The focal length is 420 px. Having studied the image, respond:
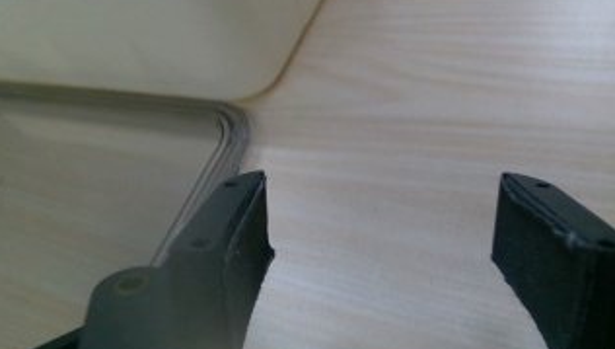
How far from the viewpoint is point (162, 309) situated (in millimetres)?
64

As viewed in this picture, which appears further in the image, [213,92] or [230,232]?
[213,92]

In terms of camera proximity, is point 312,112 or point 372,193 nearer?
point 372,193

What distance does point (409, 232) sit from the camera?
157 millimetres

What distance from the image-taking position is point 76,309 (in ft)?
0.59

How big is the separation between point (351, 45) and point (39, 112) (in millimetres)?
197

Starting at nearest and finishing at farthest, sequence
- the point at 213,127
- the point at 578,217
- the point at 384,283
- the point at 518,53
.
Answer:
the point at 578,217 < the point at 384,283 < the point at 518,53 < the point at 213,127

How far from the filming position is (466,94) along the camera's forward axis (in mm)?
190

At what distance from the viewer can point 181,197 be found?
0.660 ft

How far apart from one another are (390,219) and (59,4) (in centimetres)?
17.7

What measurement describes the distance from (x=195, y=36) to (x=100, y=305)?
0.499ft

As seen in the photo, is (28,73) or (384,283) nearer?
(384,283)

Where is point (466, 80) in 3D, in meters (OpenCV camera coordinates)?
(0.075, -0.044, 0.195)

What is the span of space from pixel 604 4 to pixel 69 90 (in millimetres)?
310

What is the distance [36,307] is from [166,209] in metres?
0.07

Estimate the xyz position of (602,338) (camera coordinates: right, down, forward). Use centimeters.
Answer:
(5.0, 2.8, 6.8)

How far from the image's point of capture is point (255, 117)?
0.22 metres

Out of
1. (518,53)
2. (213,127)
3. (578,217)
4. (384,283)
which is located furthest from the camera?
(213,127)

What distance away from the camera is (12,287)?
0.20 meters

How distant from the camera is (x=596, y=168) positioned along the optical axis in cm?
15.0

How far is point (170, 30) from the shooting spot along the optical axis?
0.19 m

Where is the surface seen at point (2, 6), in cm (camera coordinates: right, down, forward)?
(-14.8, -8.2, 21.9)
